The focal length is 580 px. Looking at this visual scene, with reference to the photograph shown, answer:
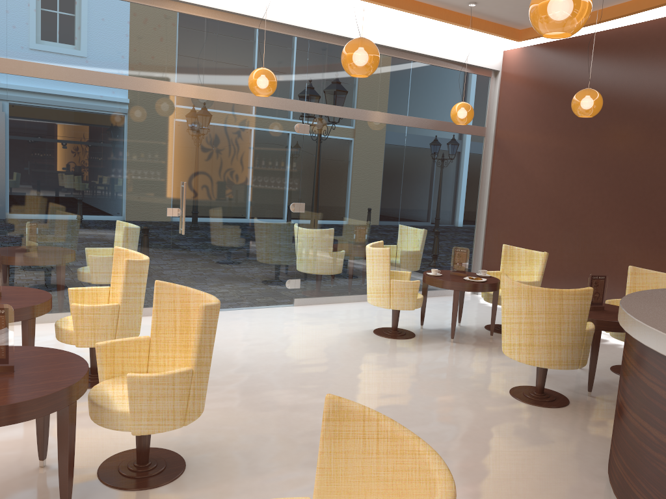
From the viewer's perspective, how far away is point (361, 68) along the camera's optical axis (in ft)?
14.2

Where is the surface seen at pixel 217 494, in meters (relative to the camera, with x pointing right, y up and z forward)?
(-0.61, -1.30, 3.07)

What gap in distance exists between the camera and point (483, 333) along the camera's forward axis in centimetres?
683

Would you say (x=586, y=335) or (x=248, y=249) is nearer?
(x=586, y=335)

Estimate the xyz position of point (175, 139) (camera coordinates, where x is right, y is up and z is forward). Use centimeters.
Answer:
(-177, 124, 649)

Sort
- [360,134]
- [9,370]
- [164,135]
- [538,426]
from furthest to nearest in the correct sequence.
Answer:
[360,134] > [164,135] > [538,426] > [9,370]

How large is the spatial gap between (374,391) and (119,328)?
2057 mm

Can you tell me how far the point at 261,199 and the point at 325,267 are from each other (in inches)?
52.3

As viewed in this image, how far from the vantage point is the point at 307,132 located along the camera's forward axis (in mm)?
7340

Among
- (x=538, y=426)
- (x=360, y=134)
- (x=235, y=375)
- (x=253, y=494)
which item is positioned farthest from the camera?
(x=360, y=134)

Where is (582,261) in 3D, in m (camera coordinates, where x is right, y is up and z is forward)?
(3.30, -0.16, 7.64)

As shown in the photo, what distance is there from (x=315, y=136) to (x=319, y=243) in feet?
4.57

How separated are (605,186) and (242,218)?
15.1 ft

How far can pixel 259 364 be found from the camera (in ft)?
17.0

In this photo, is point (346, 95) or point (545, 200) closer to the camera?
point (346, 95)

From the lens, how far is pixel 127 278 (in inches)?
169

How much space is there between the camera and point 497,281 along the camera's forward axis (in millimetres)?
6511

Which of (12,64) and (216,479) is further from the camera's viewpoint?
(12,64)

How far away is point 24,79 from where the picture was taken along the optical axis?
5.65 meters

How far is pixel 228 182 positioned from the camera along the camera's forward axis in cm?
689

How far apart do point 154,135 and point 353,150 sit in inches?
104

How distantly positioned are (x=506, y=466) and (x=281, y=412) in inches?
62.2

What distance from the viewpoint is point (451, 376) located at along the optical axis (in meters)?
5.22
